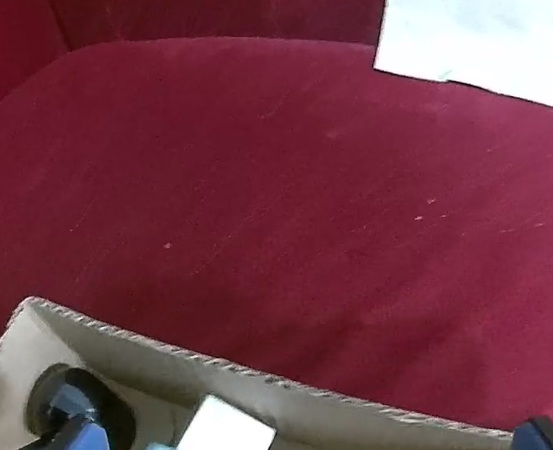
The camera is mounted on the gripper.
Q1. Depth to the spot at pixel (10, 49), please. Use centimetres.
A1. 46.2 cm.

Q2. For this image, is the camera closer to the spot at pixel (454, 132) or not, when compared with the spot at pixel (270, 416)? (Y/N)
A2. N.

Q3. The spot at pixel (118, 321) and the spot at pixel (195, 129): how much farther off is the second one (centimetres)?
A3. 9.6 cm.

